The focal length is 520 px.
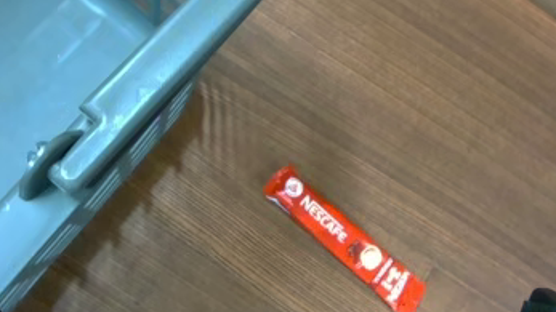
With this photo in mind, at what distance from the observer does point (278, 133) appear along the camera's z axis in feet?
1.460

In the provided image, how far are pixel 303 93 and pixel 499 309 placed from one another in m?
0.246

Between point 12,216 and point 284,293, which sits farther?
point 284,293

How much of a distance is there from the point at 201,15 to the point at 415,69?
1.217 ft

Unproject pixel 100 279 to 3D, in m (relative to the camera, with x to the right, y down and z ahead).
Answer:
(-0.135, 0.094, 0.395)

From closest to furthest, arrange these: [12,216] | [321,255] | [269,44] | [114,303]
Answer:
[12,216] < [114,303] < [321,255] < [269,44]

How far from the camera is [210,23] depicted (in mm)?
145

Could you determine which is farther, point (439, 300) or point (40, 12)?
point (439, 300)

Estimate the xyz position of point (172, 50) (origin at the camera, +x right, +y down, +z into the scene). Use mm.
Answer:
(-29, -29, 142)

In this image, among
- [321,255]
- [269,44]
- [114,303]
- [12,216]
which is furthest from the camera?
[269,44]

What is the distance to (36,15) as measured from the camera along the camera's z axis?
40.7cm

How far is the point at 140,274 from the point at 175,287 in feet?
0.094

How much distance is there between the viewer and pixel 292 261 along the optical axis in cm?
42.3

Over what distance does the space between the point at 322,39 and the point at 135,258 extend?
0.819 feet

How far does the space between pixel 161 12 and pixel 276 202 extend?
176 millimetres

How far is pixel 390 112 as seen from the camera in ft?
1.536

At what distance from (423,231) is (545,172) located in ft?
0.442

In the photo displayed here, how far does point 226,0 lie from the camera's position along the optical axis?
0.149 m

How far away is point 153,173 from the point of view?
41.9cm

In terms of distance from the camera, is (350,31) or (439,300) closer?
(439,300)

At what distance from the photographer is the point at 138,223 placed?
40.9cm

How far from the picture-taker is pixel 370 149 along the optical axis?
45.7 centimetres

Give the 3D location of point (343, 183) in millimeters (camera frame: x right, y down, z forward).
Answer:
(55, 23, 446)
